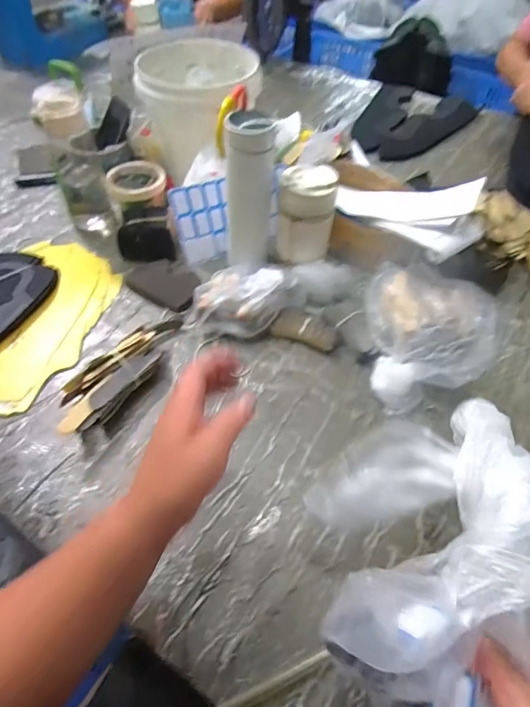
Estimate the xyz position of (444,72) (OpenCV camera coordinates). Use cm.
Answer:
(58.2, -91.3, 134.2)

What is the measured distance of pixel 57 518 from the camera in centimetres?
45.5

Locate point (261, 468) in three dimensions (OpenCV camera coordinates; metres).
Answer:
(-0.004, 0.125, 0.494)

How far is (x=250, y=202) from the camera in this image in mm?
581

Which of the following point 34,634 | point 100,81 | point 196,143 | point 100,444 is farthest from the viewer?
point 100,81

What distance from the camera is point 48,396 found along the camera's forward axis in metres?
0.536

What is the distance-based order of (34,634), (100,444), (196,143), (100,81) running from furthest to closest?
(100,81), (196,143), (100,444), (34,634)

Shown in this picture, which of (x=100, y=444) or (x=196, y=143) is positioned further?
(x=196, y=143)

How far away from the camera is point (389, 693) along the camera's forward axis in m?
0.288

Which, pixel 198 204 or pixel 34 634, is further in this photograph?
pixel 198 204

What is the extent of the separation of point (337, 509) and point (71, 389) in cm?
31.9

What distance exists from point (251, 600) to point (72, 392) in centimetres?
28.3

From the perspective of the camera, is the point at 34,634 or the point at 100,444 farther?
the point at 100,444

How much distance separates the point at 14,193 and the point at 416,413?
776mm

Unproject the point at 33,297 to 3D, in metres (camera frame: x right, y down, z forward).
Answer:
(-0.322, -0.080, 0.606)

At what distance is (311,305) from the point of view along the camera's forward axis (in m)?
0.628

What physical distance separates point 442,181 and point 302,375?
539 millimetres

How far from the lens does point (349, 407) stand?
0.544 metres

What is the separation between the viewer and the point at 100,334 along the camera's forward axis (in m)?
0.598

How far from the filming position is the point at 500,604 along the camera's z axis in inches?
10.16

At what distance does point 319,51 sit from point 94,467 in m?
2.137

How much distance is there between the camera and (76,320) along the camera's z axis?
60.1 cm

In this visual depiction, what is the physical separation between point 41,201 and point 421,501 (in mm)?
780
